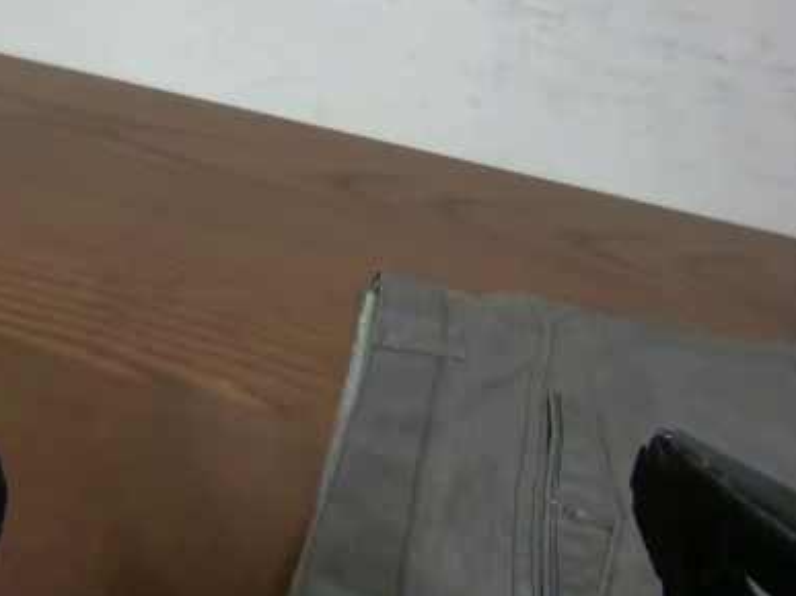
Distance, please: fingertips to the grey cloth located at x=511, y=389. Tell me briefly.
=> I'd put it at 29.1 centimetres.
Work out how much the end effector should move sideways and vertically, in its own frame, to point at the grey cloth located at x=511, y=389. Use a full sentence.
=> The gripper should go 10.3 centimetres to the right and 16.3 centimetres down.
